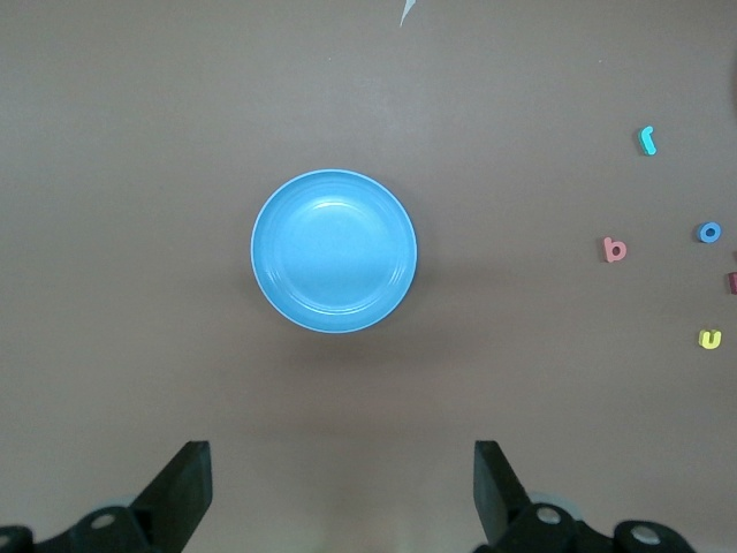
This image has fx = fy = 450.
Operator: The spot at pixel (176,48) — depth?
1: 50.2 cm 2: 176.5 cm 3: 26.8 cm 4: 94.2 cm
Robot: 1: 50.2 cm
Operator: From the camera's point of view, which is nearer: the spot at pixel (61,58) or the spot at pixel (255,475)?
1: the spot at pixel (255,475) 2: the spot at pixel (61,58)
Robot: 2: the spot at pixel (61,58)
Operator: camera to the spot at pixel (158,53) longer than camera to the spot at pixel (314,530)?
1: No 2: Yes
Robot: 1: No
